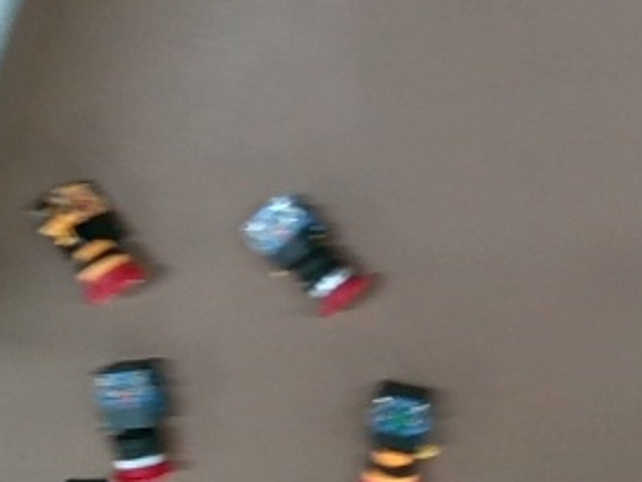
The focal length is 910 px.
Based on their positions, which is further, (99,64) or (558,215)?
(99,64)

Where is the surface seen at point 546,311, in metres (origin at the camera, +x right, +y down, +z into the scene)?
(0.145, 0.045, 0.573)

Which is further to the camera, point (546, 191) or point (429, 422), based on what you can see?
point (429, 422)

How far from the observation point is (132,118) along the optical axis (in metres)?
0.605

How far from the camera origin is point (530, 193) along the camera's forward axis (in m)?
0.562

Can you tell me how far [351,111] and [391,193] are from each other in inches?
2.28

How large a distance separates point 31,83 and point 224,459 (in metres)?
0.280

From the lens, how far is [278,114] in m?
0.585

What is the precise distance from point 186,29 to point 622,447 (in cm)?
38.8

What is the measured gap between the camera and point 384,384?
603mm

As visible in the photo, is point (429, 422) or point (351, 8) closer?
point (351, 8)

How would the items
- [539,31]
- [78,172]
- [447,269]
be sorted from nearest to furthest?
[539,31] < [447,269] < [78,172]

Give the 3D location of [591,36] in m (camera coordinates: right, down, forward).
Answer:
(0.165, -0.125, 0.537)

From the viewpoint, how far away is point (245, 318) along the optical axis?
61.5 centimetres

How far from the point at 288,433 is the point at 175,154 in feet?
0.655

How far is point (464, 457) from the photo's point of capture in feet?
1.976

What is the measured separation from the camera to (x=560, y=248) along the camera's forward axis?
0.564 m

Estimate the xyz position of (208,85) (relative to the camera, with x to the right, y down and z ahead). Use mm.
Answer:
(-71, -100, 591)

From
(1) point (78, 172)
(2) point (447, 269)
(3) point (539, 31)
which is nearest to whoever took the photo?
(3) point (539, 31)

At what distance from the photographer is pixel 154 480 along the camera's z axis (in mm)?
648

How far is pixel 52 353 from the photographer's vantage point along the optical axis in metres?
0.648

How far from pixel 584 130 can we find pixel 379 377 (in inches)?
8.18

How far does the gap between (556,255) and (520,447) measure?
0.131 meters
